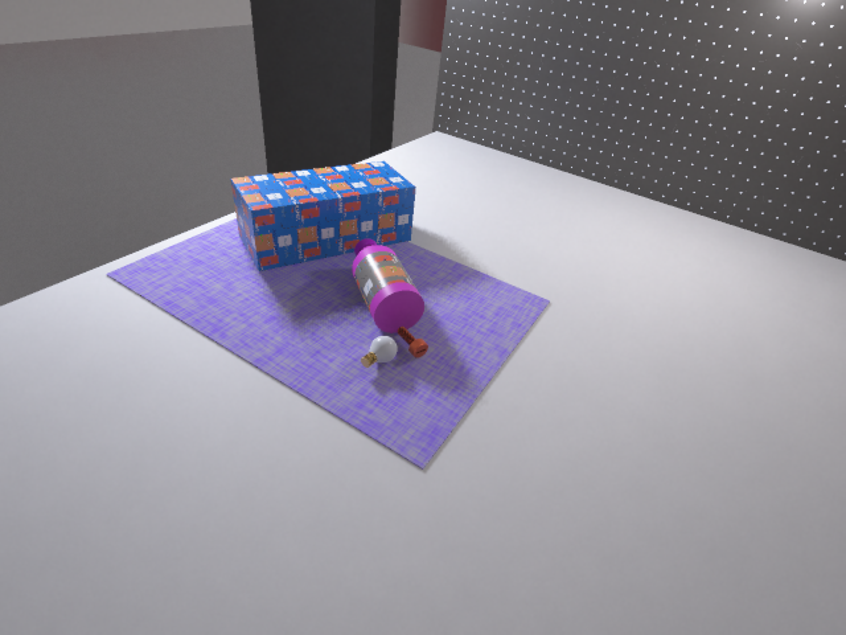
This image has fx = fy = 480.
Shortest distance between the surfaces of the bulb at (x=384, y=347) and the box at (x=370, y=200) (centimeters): 19
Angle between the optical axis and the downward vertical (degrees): 52
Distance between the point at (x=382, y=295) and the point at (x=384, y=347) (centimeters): 6
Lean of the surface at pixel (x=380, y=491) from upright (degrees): 90
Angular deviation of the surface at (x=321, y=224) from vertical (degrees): 0
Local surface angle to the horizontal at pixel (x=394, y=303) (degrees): 90
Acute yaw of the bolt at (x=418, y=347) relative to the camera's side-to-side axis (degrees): 54
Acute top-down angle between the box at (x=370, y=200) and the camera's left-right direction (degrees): 30
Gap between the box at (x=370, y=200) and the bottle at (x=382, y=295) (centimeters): 4
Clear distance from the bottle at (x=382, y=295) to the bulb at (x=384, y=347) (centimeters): 2
